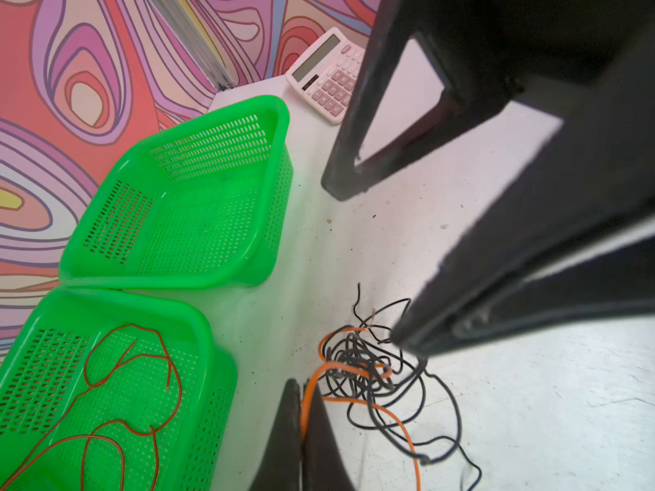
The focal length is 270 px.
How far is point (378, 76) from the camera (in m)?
0.096
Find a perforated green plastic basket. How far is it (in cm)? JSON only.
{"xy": [180, 224], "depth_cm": 49.7}
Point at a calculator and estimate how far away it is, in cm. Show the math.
Pixel: (322, 75)
Opposite edges: (308, 103), (355, 45)
Size in the image = √((355 − 308)² + (103 − 45)²) = 75 px
Real size ≈ 12.0 cm
Distance from the camera = focal length × real size / size in the image = 270 × 12.0 / 75 = 43.2 cm
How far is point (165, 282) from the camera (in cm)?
29.4
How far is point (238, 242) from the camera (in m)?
0.414
